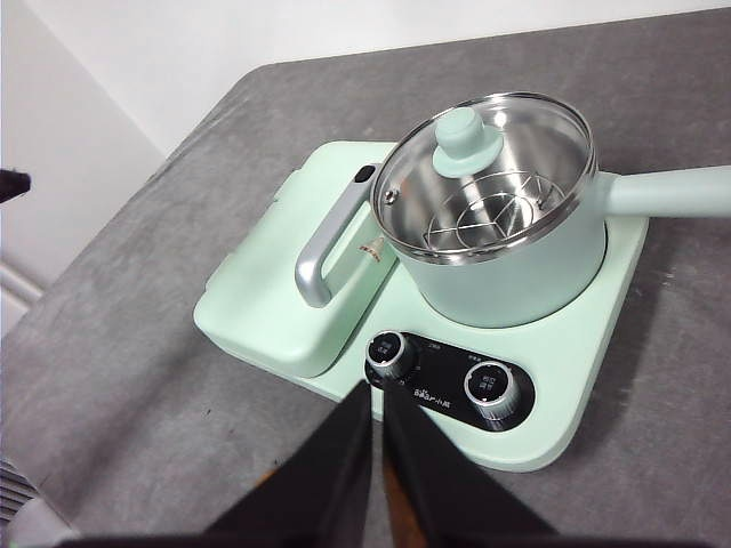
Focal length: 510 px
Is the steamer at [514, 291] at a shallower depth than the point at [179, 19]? yes
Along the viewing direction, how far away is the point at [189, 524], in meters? 0.454
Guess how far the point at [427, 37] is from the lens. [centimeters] 80.8
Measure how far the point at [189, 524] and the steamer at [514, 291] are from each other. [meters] 0.348
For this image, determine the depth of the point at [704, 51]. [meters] 0.546
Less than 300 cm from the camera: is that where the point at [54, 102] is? yes
